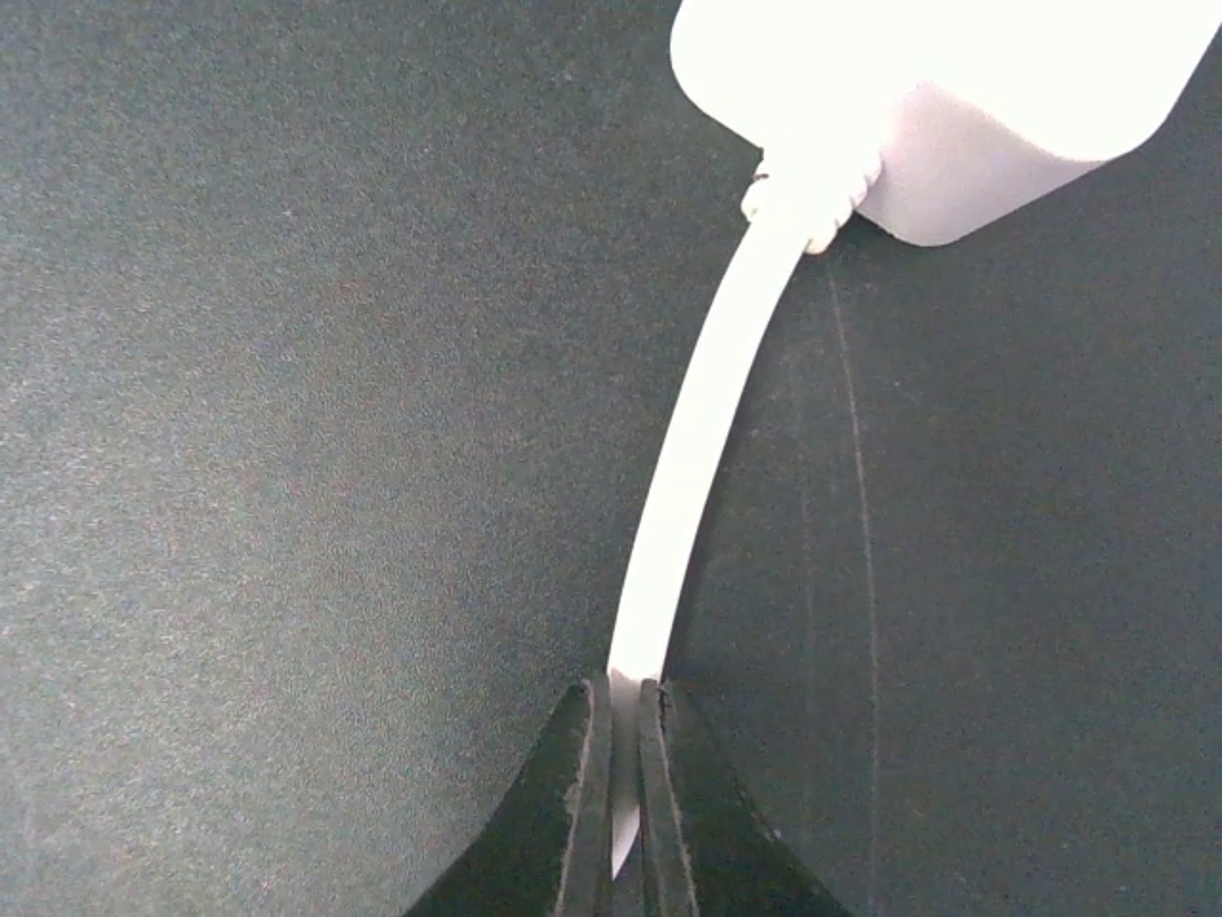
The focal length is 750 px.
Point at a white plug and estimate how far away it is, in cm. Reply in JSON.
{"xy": [986, 104], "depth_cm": 7.0}
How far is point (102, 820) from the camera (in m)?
0.096
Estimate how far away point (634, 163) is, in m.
0.099
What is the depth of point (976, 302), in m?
0.104
